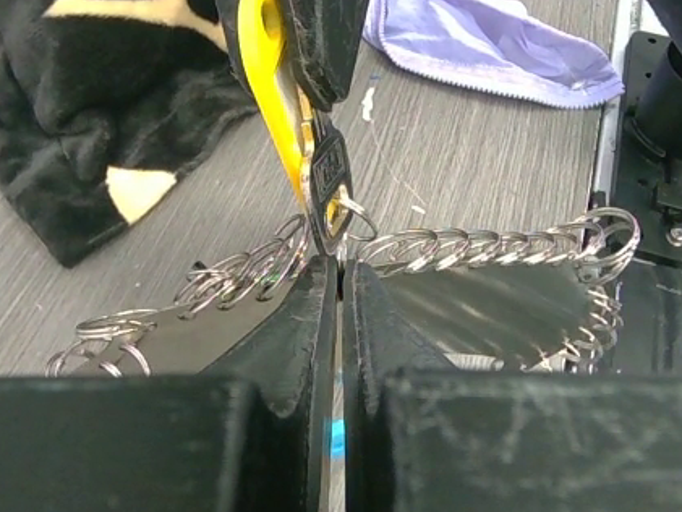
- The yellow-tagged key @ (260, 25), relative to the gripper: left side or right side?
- Left
